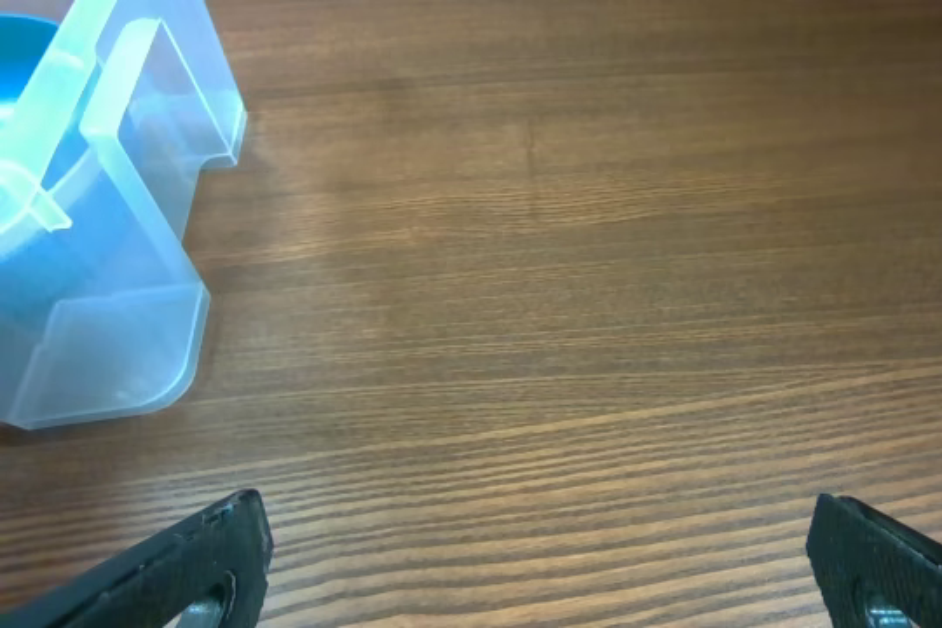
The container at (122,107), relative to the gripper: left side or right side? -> left
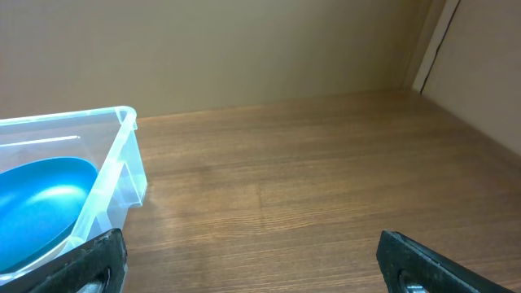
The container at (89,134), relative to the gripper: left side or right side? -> left
